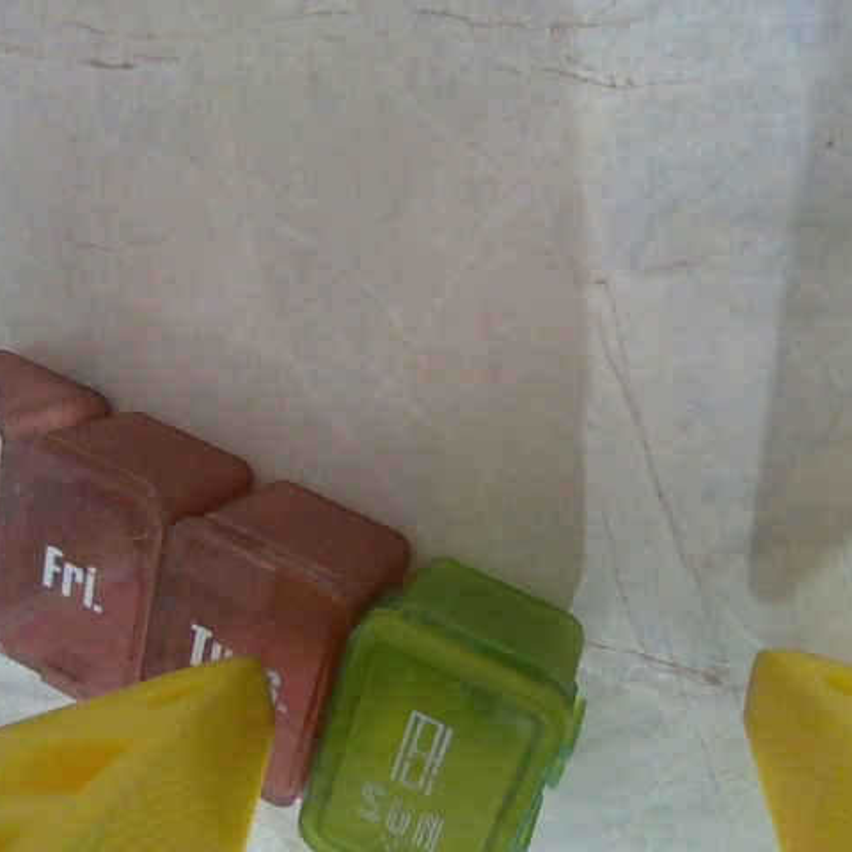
Operator: From the jaws, how far left or right is the green box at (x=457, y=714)? [centimetres] Return JSON. Count right as positive.
Robot: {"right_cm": -0.6}
